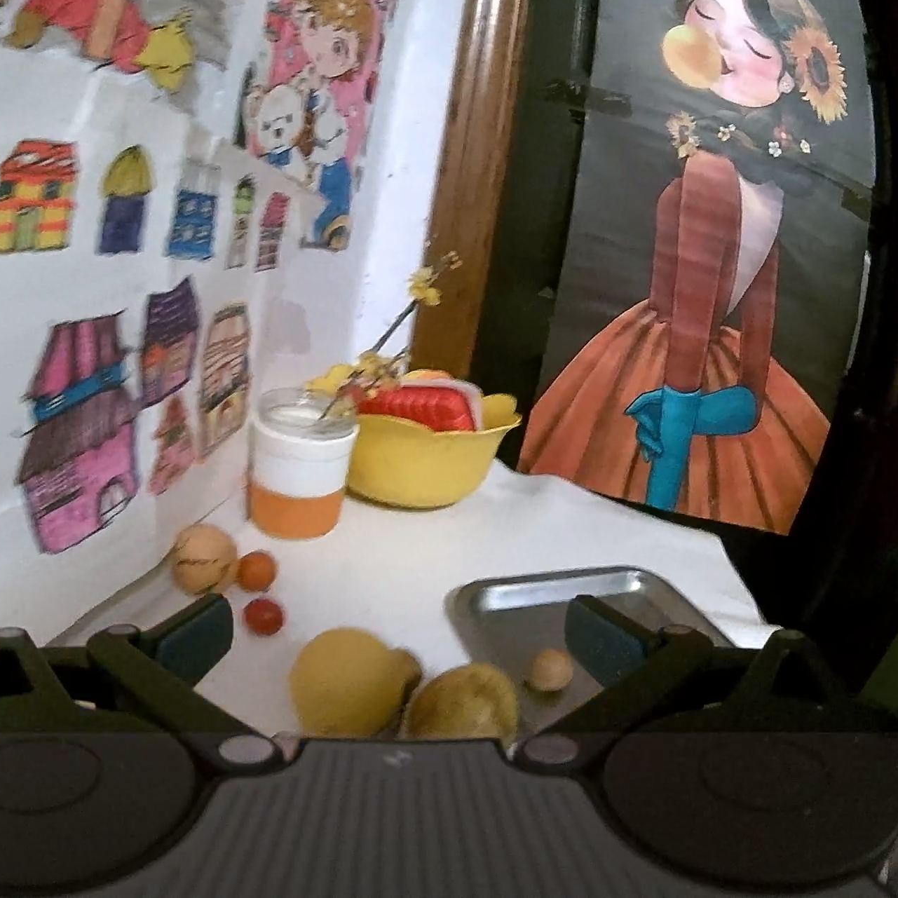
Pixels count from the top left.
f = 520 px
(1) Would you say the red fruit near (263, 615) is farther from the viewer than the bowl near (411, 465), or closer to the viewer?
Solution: Closer.
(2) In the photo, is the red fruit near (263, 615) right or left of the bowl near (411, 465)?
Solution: Left.
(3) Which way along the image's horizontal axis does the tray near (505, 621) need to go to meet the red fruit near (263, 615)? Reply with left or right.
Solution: Left.
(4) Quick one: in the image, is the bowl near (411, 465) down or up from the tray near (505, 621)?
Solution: Up.
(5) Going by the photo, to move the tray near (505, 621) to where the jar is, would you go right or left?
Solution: Left.
